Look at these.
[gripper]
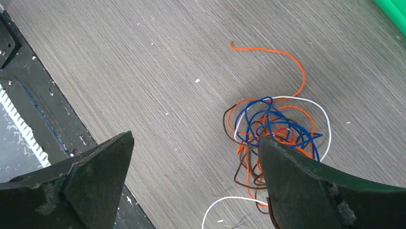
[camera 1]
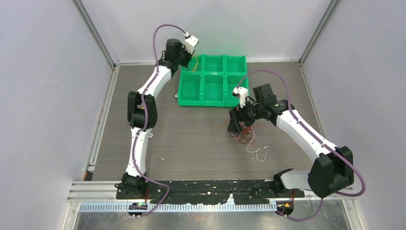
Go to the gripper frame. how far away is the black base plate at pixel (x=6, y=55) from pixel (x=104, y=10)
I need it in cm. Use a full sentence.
As the crow flies, pixel (x=104, y=10) to the black base plate at pixel (x=6, y=55) is 21cm.
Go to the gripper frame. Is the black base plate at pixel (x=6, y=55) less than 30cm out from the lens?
No
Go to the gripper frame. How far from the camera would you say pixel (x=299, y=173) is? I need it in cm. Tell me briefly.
Pixel (x=299, y=173) appears at a camera distance of 9cm.
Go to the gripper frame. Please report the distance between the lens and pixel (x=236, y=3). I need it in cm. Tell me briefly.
The camera depth at pixel (x=236, y=3) is 26cm.
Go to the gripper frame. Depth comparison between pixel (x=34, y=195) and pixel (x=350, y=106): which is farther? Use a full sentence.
In terms of distance to the camera, between pixel (x=34, y=195) and pixel (x=350, y=106) the larger belongs to pixel (x=350, y=106).
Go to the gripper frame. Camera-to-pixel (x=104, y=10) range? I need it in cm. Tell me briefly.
The distance from the camera to pixel (x=104, y=10) is 32cm.
